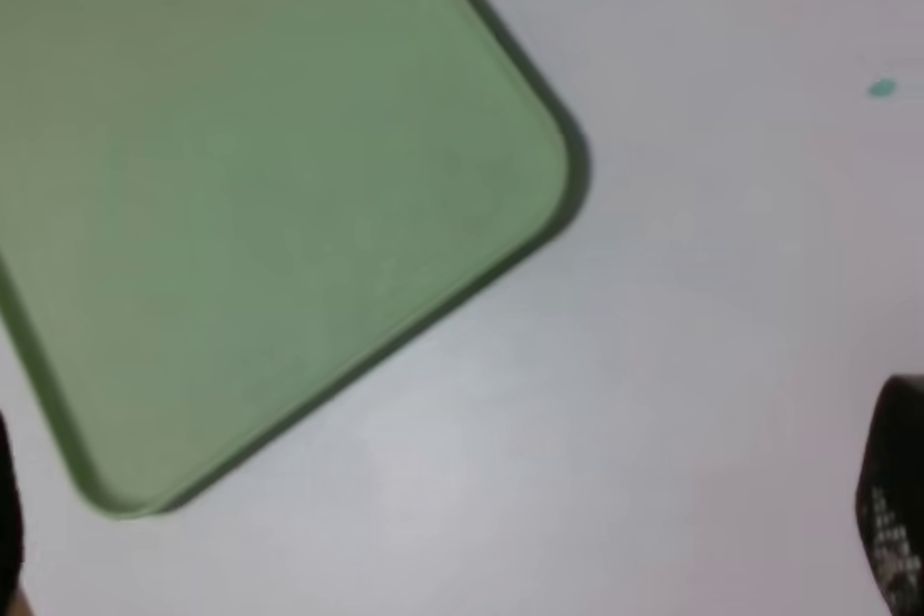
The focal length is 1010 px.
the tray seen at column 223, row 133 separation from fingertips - 36.1 cm
